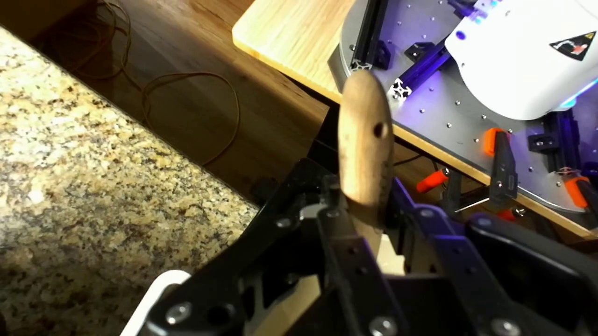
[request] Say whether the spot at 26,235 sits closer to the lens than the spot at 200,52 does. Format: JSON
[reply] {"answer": true}
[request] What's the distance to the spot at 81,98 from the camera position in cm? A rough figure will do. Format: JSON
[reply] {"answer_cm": 42}
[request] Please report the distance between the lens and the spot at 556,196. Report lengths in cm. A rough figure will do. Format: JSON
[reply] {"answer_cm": 44}
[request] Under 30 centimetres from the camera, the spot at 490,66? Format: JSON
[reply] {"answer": false}
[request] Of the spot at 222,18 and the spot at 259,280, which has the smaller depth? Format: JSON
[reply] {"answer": "spot at 259,280"}
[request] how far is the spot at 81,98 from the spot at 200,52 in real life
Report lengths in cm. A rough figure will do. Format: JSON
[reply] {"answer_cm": 114}
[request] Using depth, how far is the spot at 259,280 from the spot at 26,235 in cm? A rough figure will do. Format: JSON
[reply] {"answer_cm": 37}
